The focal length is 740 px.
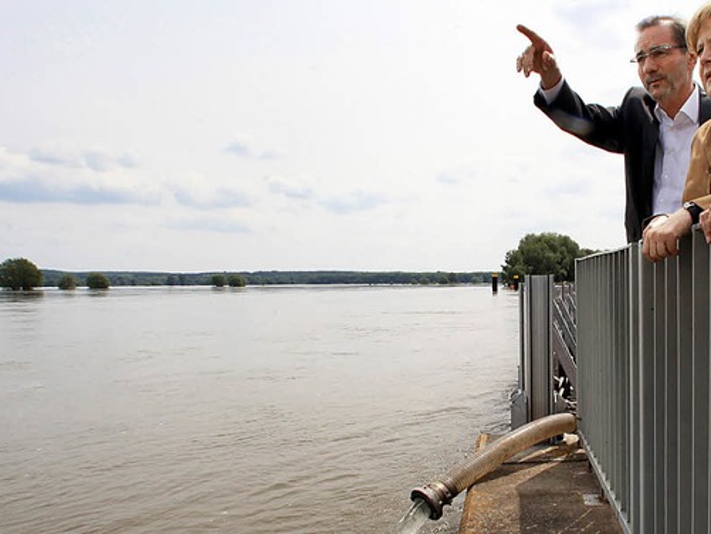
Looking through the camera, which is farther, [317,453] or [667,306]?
[317,453]

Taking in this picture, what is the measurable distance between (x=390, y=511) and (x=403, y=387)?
7091mm

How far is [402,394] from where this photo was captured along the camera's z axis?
42.1 feet

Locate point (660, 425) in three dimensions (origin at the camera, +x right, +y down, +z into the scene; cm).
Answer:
(100, 52, 242)

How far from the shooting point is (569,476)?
15.7ft

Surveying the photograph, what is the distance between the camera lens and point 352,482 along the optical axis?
7532 millimetres

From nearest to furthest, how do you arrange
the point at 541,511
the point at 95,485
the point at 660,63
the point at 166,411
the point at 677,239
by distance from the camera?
1. the point at 677,239
2. the point at 660,63
3. the point at 541,511
4. the point at 95,485
5. the point at 166,411

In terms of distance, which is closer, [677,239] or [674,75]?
[677,239]

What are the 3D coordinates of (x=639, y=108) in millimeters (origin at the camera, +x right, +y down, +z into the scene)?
(1298, -724, 3367)

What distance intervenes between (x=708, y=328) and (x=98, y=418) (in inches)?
436

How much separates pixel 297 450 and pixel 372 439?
39.0 inches

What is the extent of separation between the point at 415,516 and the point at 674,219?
316 cm

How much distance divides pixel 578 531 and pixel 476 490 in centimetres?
100

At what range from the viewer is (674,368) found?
222cm

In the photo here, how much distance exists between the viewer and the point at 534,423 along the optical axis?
5.19m

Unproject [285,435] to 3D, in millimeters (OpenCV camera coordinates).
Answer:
(-934, 2260, 9950)

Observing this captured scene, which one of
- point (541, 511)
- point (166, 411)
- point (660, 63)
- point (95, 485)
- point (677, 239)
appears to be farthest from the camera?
point (166, 411)

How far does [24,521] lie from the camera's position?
6937mm

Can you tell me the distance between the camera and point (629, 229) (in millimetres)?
3515

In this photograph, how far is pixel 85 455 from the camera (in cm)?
932

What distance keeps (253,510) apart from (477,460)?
2.94 m

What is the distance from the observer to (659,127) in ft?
10.9
